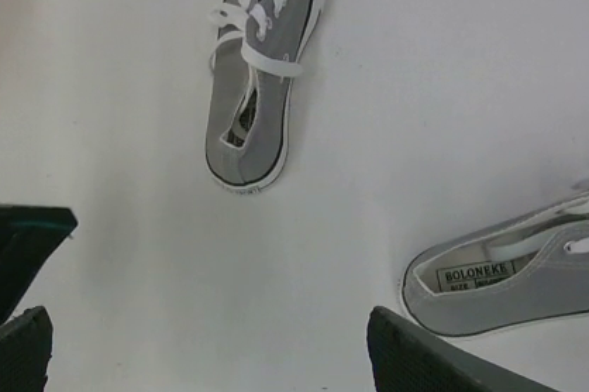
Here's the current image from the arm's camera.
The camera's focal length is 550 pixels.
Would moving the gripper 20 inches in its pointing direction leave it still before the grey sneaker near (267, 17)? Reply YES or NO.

NO

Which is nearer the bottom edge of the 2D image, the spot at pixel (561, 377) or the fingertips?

the spot at pixel (561, 377)

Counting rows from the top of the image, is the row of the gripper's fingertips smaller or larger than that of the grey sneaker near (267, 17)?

larger

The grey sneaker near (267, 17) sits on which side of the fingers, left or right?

right

